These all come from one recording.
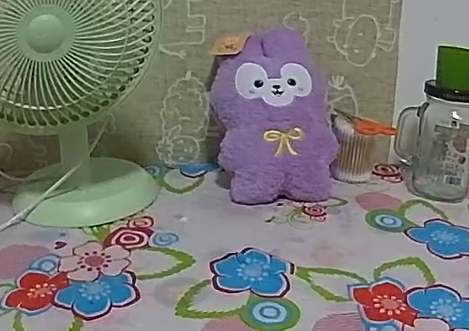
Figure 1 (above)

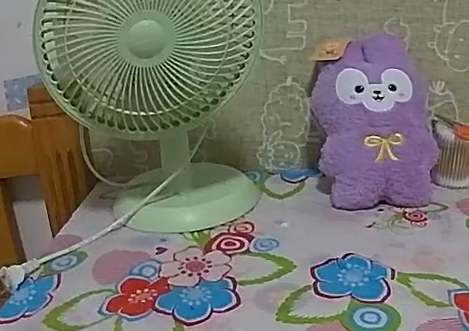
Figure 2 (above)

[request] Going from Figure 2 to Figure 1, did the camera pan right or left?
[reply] Right.
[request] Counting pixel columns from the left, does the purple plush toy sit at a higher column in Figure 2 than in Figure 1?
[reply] Yes.
